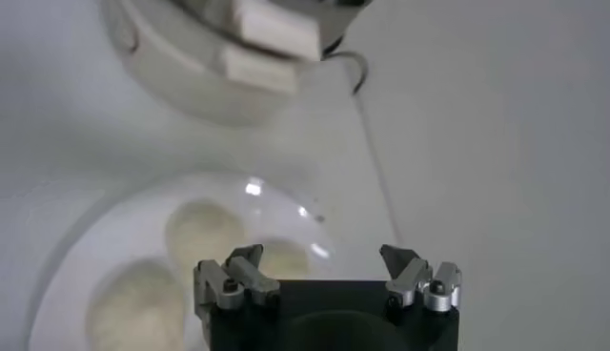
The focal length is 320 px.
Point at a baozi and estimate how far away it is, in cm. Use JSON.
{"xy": [202, 229], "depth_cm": 35.5}
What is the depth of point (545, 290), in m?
0.38
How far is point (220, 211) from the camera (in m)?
0.37
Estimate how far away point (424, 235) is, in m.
0.53
